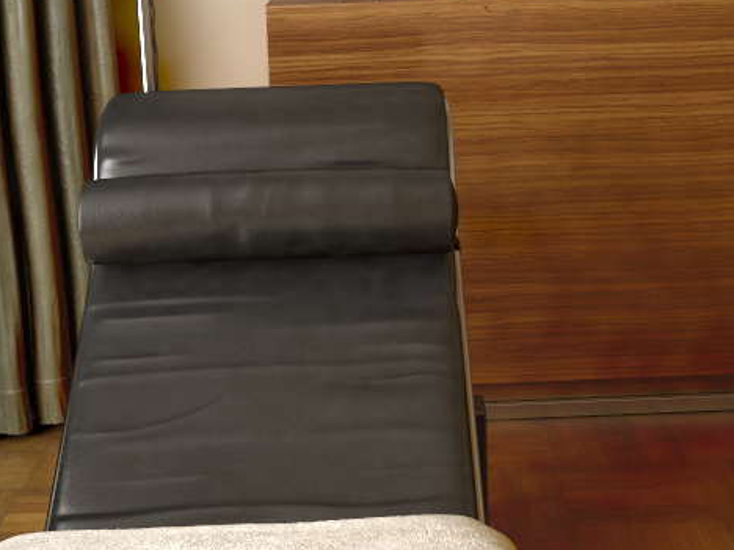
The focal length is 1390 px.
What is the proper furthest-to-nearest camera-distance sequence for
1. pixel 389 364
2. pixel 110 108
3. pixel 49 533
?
1. pixel 110 108
2. pixel 389 364
3. pixel 49 533

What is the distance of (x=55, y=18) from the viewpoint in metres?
2.86

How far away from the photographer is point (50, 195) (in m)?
2.91

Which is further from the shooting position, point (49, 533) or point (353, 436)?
point (353, 436)

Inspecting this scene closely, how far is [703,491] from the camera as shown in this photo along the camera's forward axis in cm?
261

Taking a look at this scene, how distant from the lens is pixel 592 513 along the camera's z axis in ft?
8.34

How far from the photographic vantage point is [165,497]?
1871mm

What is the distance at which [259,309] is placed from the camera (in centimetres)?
210

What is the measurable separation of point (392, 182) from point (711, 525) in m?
0.91

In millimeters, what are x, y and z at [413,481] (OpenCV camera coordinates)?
(62, 273, 1875)

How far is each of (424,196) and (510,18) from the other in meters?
0.81

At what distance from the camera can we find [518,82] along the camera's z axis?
277 cm

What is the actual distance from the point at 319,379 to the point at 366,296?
170 mm

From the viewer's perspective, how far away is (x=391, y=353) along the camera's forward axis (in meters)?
2.03

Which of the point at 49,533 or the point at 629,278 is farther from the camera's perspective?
the point at 629,278

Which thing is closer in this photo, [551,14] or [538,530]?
[538,530]

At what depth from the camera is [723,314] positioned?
2.90m

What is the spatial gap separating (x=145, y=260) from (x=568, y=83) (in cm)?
106

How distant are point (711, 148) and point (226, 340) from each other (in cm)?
123

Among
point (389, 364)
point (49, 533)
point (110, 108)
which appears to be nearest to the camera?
point (49, 533)

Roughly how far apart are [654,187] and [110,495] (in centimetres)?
141

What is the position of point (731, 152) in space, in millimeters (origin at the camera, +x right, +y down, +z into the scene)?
(746, -250, 2808)

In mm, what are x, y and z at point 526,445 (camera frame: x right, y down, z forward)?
(323, 344, 2846)
